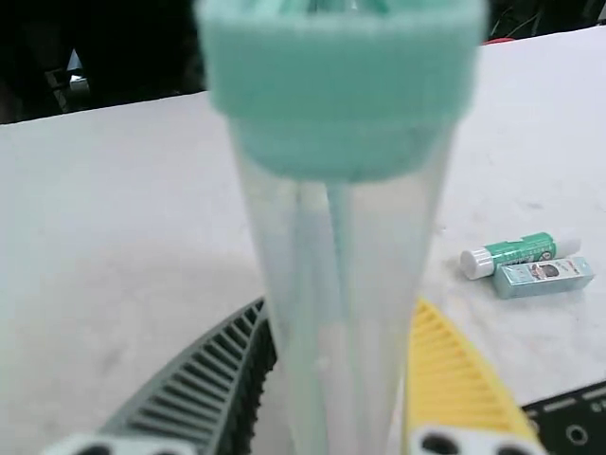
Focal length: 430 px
### the bench at pixel (115, 237) further from lens than the pale-teal box at pixel (543, 277)
Write 1 for yes and 0 for no.
1

### How far does the camera sit from the glue stick at pixel (521, 254)? (Unit: centimeters)
28.2 cm

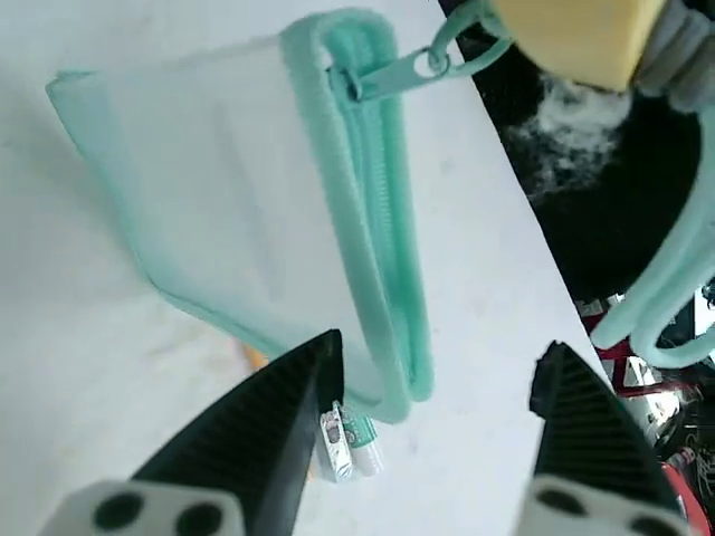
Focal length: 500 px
### the spot at pixel (41, 484) further from lens than the spot at pixel (384, 436)
Write 1 for yes and 0 for no.
0

### How far does the camera sit from the spot at pixel (92, 21)? (Unit: centimeters)
31.4 cm

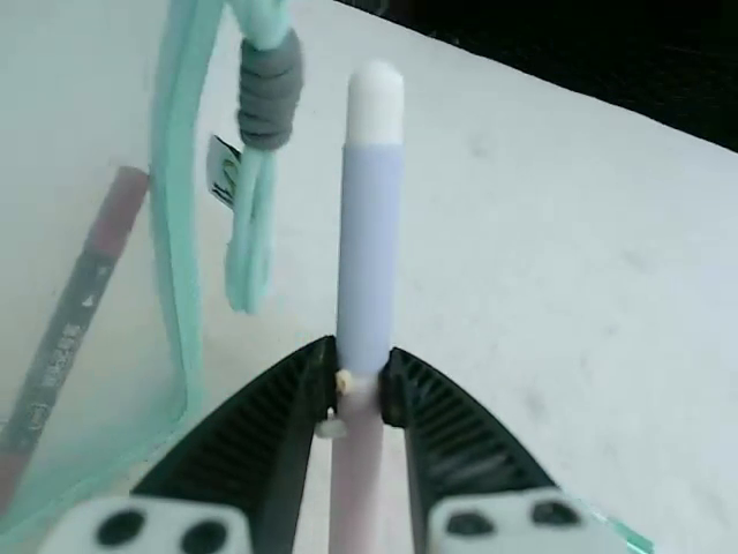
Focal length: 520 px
### the spot at pixel (567, 102) further from lens than the spot at pixel (646, 30)
Write 1 for yes and 0 for no.
0

### How far does the camera sit from the spot at pixel (441, 313)? (Unit: centimeters)
28.2 cm

